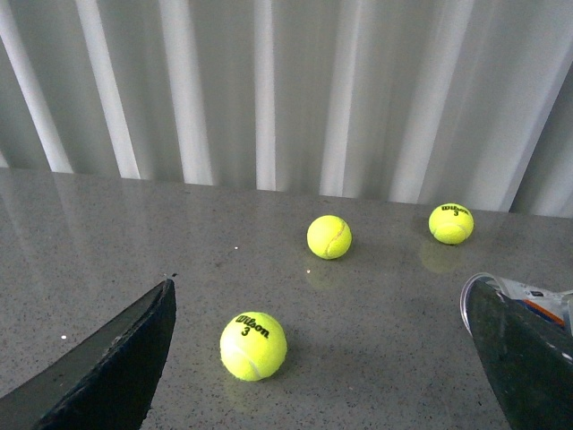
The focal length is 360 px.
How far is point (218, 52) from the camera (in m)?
0.62
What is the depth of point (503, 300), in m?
0.09
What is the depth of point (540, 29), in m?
0.55
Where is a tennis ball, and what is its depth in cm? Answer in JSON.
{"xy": [253, 340], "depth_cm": 34.9}
